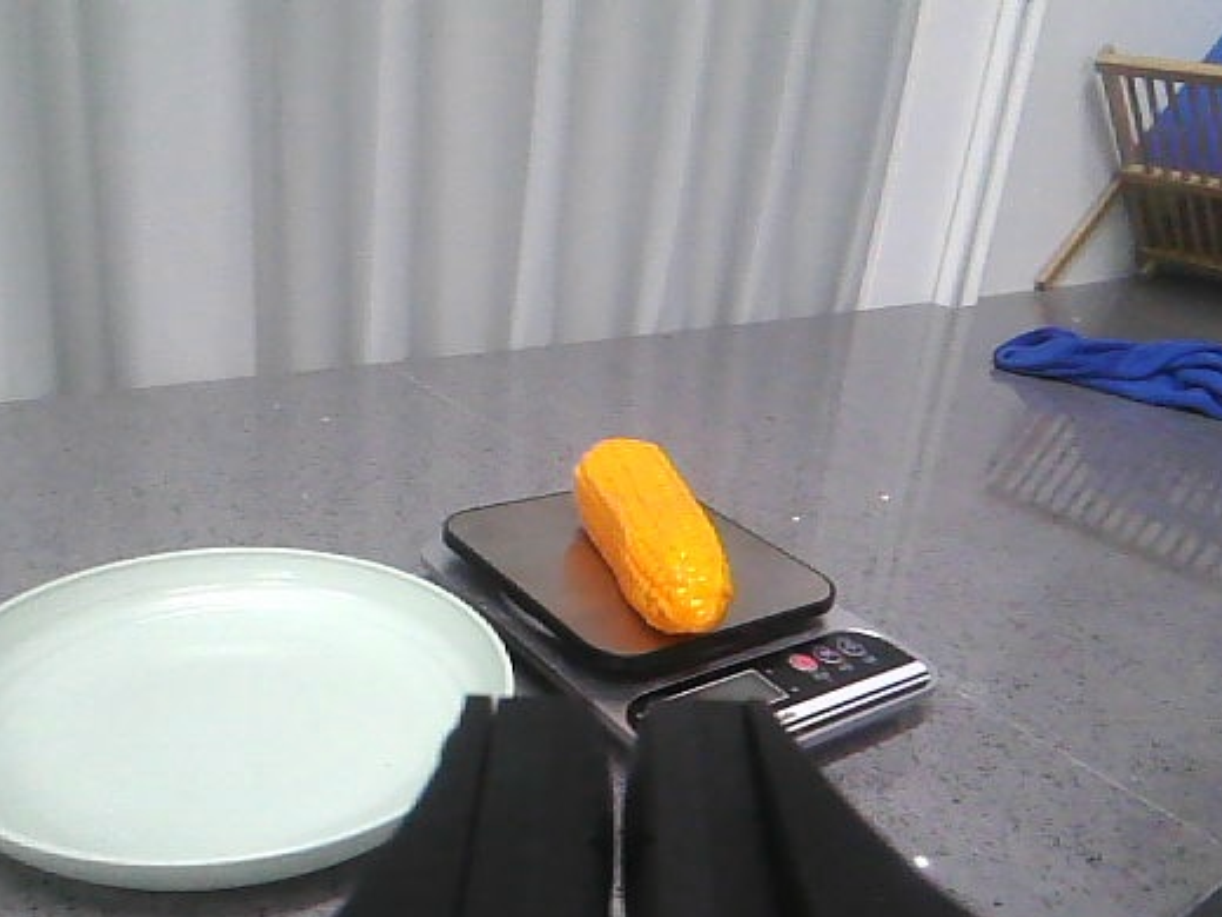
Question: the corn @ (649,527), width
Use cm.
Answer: 4.5 cm

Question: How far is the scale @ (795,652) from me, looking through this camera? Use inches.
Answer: 18.4 in

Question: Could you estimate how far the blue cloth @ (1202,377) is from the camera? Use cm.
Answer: 94.4 cm

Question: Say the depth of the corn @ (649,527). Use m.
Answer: 0.462 m

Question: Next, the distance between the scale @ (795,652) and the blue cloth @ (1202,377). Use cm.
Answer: 64.5 cm

